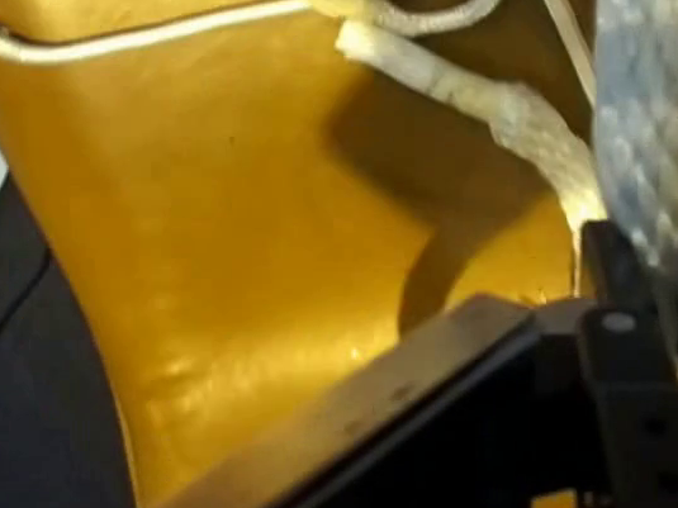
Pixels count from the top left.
The nearer to the camera, of the spot at pixel (644, 418) and the tan leather chair seat seen at (230, 238), is the spot at pixel (644, 418).
In this photo, of the spot at pixel (193, 383) and the spot at pixel (674, 432), the more distant one is the spot at pixel (193, 383).
The spot at pixel (283, 288) sits 348 mm from the camera.
The distance from the camera to the spot at pixel (427, 162) is 315 mm.
In this image, the depth of the spot at pixel (346, 169) is roughly 321 mm.
Relative to the camera, the spot at pixel (332, 76) sits at a depth of 305 mm.
